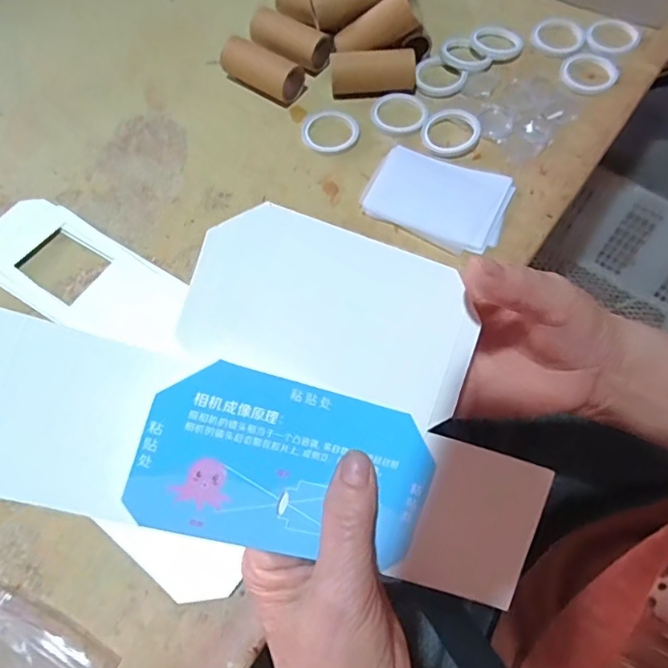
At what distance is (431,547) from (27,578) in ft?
0.77

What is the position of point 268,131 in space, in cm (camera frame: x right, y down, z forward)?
(-5.7, -17.6, 46.0)

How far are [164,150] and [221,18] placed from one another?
16.7 cm

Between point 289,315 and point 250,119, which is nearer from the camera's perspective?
point 289,315

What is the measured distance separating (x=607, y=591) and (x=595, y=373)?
144mm

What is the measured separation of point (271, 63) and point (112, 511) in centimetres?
39.5

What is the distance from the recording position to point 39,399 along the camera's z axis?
21.1 cm

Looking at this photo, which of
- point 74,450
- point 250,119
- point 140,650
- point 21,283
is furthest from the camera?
point 250,119

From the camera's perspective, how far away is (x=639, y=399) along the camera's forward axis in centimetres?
28.0

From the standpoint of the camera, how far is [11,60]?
0.51m

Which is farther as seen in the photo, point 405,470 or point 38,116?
point 38,116

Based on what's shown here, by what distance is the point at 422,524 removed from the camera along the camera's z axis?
0.819 ft

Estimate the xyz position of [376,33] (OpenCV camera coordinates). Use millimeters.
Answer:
(37, -259, 458)

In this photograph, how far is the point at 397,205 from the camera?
16.17 inches

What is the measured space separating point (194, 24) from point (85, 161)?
186mm

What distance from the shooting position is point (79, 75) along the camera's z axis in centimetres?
49.7

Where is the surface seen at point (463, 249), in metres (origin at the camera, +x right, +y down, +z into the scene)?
(0.097, -0.063, 0.397)

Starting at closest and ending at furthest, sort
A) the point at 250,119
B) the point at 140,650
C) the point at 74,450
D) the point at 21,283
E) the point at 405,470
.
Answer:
the point at 74,450, the point at 405,470, the point at 140,650, the point at 21,283, the point at 250,119

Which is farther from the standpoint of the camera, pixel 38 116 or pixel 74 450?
pixel 38 116

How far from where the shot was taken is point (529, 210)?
1.348ft

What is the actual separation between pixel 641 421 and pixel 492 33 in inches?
15.45

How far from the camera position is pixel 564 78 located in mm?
467

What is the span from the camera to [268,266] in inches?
8.93
